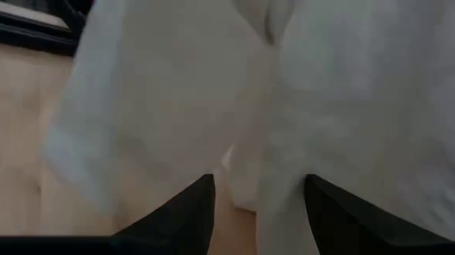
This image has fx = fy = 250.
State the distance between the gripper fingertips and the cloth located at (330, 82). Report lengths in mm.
Measured at the fingertips, my distance to the cloth located at (330, 82) is 50 millimetres.
